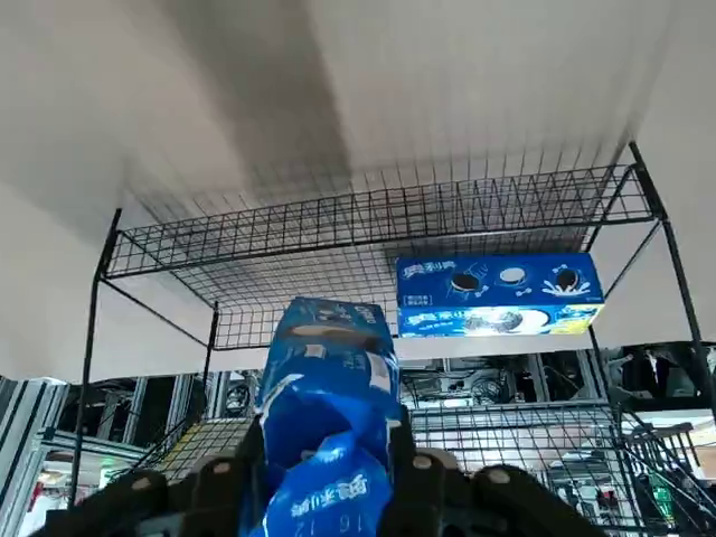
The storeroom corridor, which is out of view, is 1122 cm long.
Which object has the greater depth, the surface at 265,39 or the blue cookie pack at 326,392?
surface at 265,39
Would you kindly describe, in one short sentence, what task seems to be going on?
The robot seems to be moving a packaged snack to or from a wire rack.
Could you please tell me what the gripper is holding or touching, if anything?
A blue snack package
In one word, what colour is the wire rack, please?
Black
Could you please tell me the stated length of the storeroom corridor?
1122 cm
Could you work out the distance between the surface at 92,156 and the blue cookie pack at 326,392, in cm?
27.2
